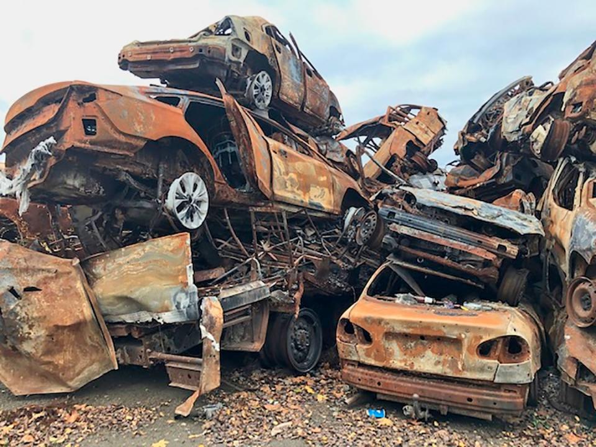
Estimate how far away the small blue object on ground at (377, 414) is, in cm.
479.3
